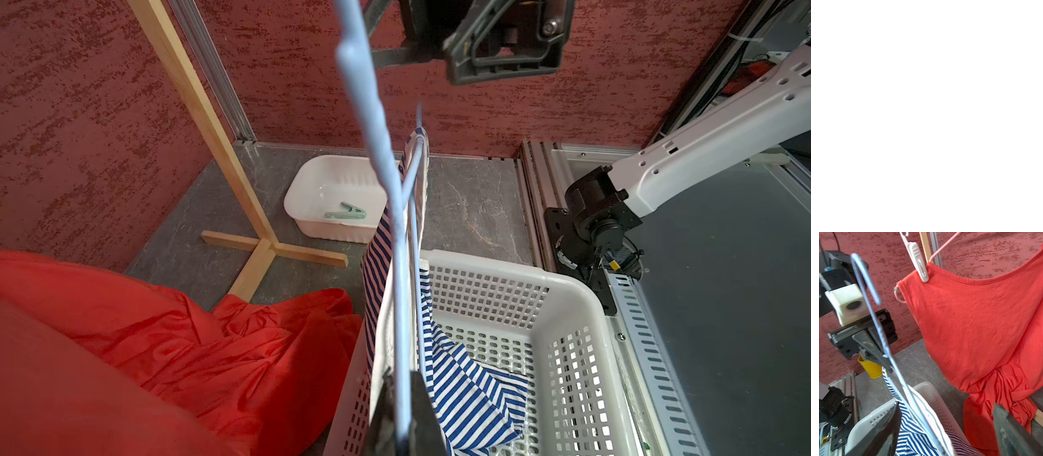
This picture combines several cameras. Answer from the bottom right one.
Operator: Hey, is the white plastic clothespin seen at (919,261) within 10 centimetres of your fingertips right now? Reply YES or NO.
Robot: NO
